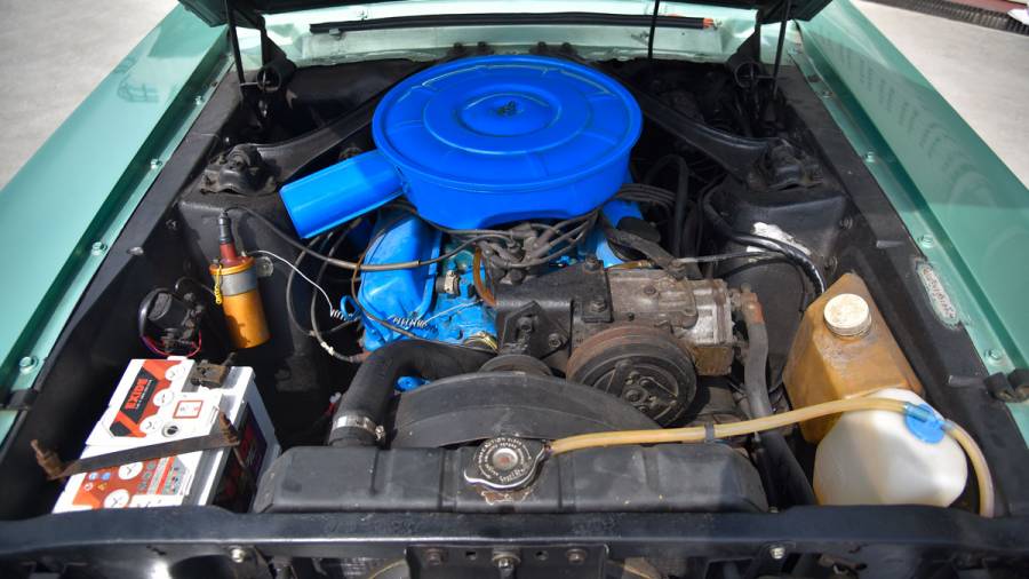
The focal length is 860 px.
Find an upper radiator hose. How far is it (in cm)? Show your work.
Location: (384, 380)
Endpoints: (329, 430), (470, 348)
Size in pixels = √((470 - 329)² + (430 - 348)²) = 163 px
True size ≈ 18.6 cm
Distance from the camera = focal length × true size / size in pixels = 860 × 18.6 / 163 = 98.1 cm
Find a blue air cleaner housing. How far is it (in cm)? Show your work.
Location: (484, 145)
Endpoints: (281, 190), (638, 114)
Size in pixels = √((638 - 281)² + (190 - 114)²) = 365 px
True size ≈ 46.9 cm
Distance from the camera = focal length × true size / size in pixels = 860 × 46.9 / 365 = 110.5 cm
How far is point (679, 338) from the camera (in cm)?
102.7
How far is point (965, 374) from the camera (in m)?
0.920
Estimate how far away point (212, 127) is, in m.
1.290
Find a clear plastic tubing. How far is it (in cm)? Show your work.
Location: (787, 421)
Endpoints: (553, 442), (979, 449)
Size in pixels = √((979 - 553)² + (449 - 442)²) = 426 px
True size ≈ 42.3 cm
Distance from the camera = focal length × true size / size in pixels = 860 × 42.3 / 426 = 85.4 cm
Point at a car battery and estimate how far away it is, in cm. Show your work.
Location: (173, 420)
Endpoints: (58, 498), (266, 413)
Size in pixels = √((266 - 58)² + (498 - 413)²) = 225 px
True size ≈ 24.6 cm
Distance from the camera = focal length × true size / size in pixels = 860 × 24.6 / 225 = 94.0 cm
